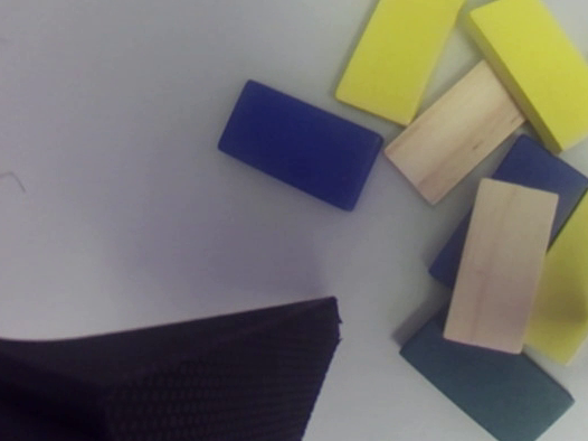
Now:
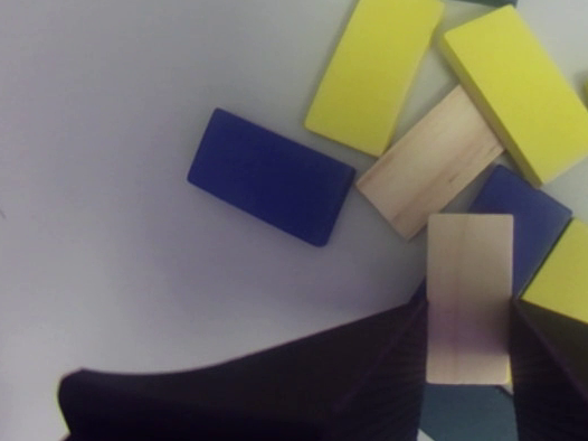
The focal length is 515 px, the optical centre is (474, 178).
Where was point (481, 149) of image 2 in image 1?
[503, 119]
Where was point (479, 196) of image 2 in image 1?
[501, 163]
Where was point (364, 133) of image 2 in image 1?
[393, 103]
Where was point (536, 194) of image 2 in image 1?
[555, 161]
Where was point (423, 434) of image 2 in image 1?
[442, 396]
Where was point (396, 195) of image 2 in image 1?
[423, 161]
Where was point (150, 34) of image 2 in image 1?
[182, 11]
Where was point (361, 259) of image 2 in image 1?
[387, 224]
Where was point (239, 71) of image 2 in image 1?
[271, 46]
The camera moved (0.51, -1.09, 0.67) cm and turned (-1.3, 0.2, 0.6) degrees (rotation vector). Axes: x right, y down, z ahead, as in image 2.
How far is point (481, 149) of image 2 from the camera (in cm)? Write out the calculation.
Same point in image 1: (503, 119)
Lens distortion: small
With the camera's turn undone = (503, 119) rotated by (1.3, -0.2, -0.6) degrees = (501, 107)
Shift in y = 107 − 149 = -42 px
Pixels from centre = 107 − 178 = -71 px
Depth = (focal length × move down − pixels from centre × move ahead) ÷ shift = (515 × (-1.09) − (-71) × 0.67) ÷ (-42) = (-561.35 − (-47.57)) ÷ (-42) = -513.78 ÷ (-42) = 12.2 cm
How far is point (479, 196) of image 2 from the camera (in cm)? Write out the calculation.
Same point in image 1: (501, 163)
Lens distortion: small
With the camera's turn undone = (501, 163) rotated by (1.3, -0.2, -0.6) degrees = (499, 151)
Shift in y = 151 − 196 = -45 px
Pixels from centre = 151 − 178 = -27 px
Depth = (focal length × move down − pixels from centre × move ahead) ÷ shift = (515 × (-1.09) − (-27) × 0.67) ÷ (-45) = (-561.35 − (-18.09)) ÷ (-45) = -543.26 ÷ (-45) = 12.1 cm
